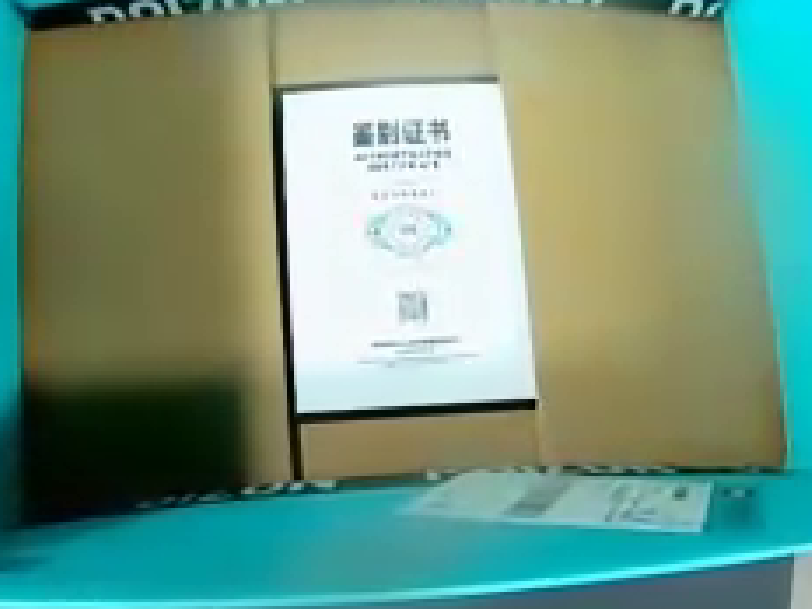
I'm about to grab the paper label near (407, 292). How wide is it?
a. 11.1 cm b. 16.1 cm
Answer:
a
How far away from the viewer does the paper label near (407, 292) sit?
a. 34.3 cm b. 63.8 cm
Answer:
a
